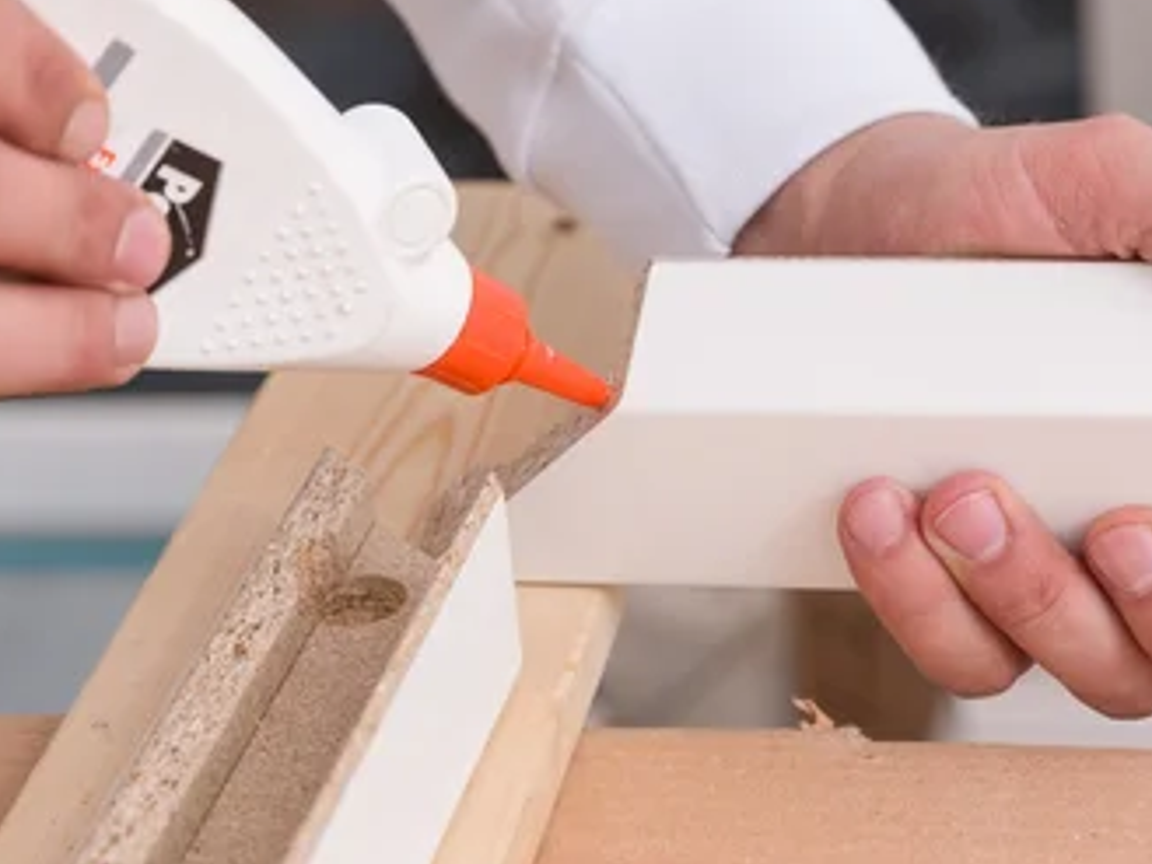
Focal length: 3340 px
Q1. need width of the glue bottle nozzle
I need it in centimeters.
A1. 2.0 centimetres

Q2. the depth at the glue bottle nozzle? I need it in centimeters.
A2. 69.1 centimetres

